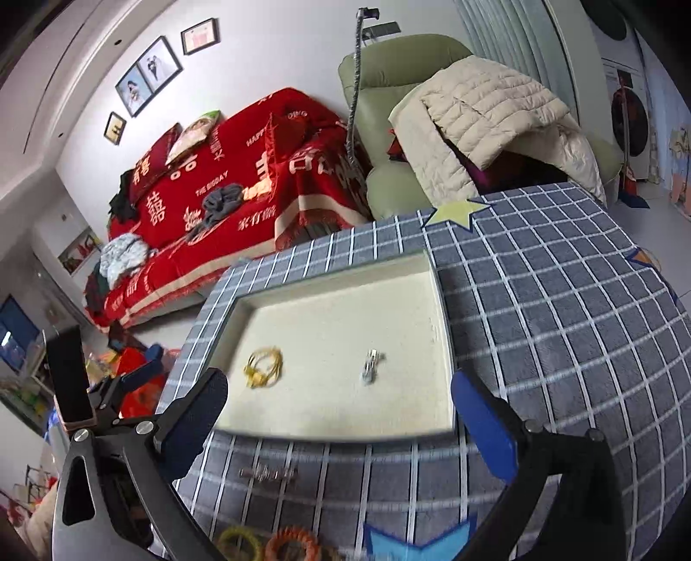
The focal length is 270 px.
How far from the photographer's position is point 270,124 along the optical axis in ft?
3.00

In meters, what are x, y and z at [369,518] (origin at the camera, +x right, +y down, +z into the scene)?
(0.024, 0.175, 0.152)

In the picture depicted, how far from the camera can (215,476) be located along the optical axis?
22.1 centimetres

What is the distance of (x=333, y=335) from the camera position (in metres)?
0.30

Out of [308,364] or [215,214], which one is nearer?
[308,364]

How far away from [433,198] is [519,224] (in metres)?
0.29

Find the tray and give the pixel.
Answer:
[445,345]

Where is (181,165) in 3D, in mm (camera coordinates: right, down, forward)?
(-1110, -918, 1483)

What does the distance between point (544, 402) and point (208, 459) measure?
34.8 centimetres

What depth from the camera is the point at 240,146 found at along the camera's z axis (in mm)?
1377

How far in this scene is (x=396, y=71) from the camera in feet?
2.85

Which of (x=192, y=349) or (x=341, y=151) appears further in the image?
(x=341, y=151)

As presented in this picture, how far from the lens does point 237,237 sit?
1.11m

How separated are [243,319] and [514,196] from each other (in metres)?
0.49

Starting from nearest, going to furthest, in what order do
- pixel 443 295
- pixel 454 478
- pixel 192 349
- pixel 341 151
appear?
1. pixel 454 478
2. pixel 443 295
3. pixel 192 349
4. pixel 341 151

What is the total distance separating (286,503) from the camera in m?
0.18

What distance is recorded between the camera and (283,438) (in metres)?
0.20

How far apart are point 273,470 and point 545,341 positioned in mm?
286
